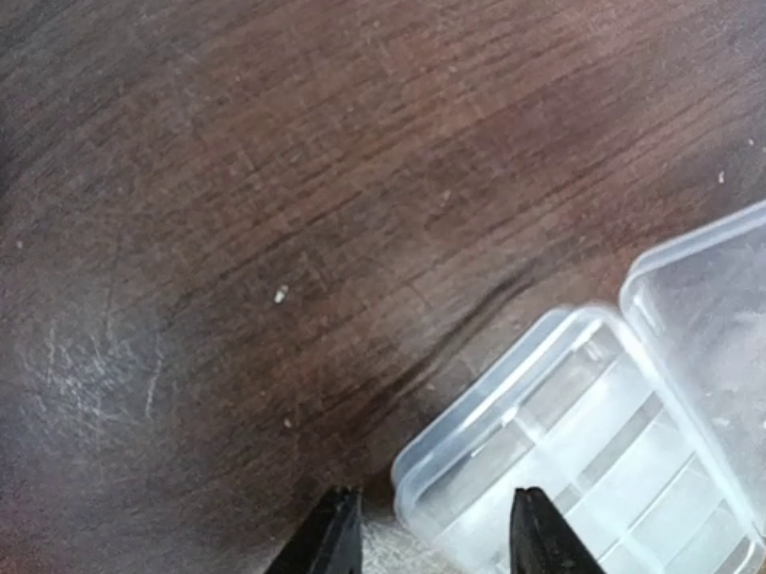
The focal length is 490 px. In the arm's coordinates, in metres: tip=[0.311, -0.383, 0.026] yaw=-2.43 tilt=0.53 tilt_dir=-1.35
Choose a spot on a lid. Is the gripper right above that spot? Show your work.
Lid: pixel (756, 311)
Going straight down, the gripper lands at: (419, 481)
Offset right in the picture ≈ 0.113 m
Offset up in the picture ≈ 0.037 m
Picture right, in the arm's axes = (cos(yaw), sin(yaw)) = (cos(-2.43), sin(-2.43)) = (-0.757, -0.653)
Picture up, in the arm's axes = (-sin(yaw), cos(yaw)) = (0.653, -0.757)
Move = offset right × picture right + offset up × picture up = 0.113 × (-0.757, -0.653) + 0.037 × (0.653, -0.757) = (-0.061, -0.102) m
Target = tip + move = (0.311, -0.383) + (-0.061, -0.102) = (0.250, -0.485) m
Length of the move = √((-0.061)² + (-0.102)²) = 0.119 m
Lined up (within 0.02 m)? 0.119 ≥ 0.02, so no
